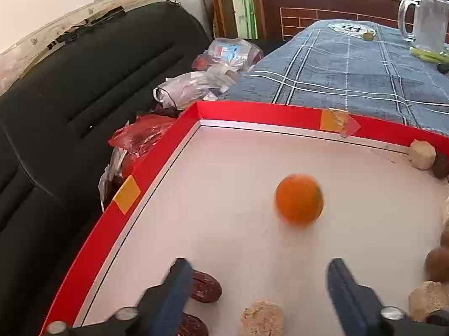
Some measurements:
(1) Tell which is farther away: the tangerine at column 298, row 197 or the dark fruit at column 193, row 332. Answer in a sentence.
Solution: Of the tangerine at column 298, row 197 and the dark fruit at column 193, row 332, the more distant from the viewpoint is the tangerine.
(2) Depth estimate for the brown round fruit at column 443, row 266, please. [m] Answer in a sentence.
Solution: The camera depth at the brown round fruit at column 443, row 266 is 0.123 m.
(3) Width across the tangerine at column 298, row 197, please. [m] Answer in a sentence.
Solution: The real-world width of the tangerine at column 298, row 197 is close to 0.029 m.
